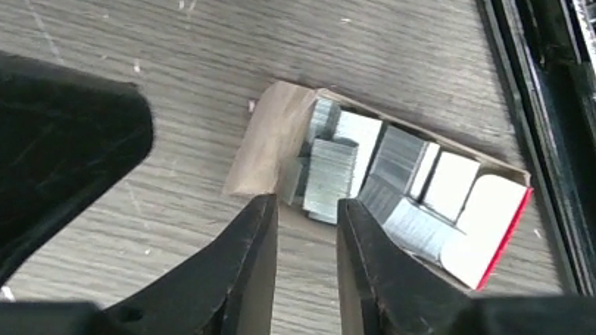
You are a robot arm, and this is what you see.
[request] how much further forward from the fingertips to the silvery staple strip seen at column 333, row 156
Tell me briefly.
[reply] Still 19 millimeters.
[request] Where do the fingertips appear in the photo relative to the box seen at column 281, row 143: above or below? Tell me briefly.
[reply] The fingertips appear below the box seen at column 281, row 143 in the photo.
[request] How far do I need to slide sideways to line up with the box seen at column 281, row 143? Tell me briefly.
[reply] Approximately 7 millimeters left.
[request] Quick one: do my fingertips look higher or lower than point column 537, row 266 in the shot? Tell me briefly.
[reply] The fingertips are higher in the shot.
